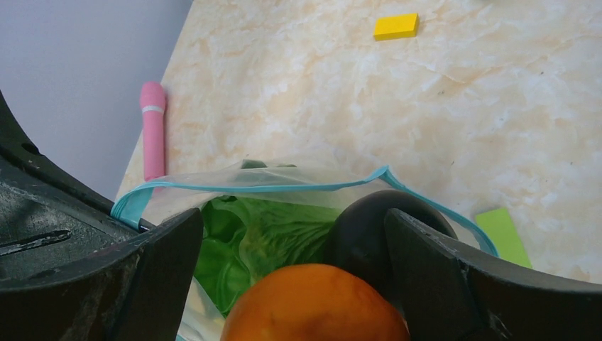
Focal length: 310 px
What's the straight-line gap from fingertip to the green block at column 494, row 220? 199 millimetres
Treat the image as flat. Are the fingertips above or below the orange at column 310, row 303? above
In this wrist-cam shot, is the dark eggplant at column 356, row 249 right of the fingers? yes
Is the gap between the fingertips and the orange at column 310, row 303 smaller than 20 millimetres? no
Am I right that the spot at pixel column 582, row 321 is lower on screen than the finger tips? yes
